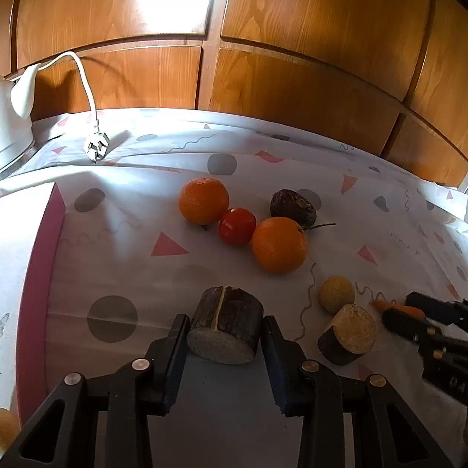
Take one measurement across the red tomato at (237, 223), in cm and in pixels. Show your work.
Physical size ≈ 2.7 cm
Edge pixels: (232, 244), (241, 207)
Apparent size = sqrt((241 - 232)^2 + (244 - 207)^2) = 38 px
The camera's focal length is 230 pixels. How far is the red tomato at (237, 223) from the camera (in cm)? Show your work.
Distance = focal length * physical size / apparent size = 230 * 2.7 / 38 = 16.3 cm
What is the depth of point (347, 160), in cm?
33.4
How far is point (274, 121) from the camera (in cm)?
33.5
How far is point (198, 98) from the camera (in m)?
0.307
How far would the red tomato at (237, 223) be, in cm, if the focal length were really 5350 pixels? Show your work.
Distance = focal length * physical size / apparent size = 5350 * 2.7 / 38 = 380.1 cm
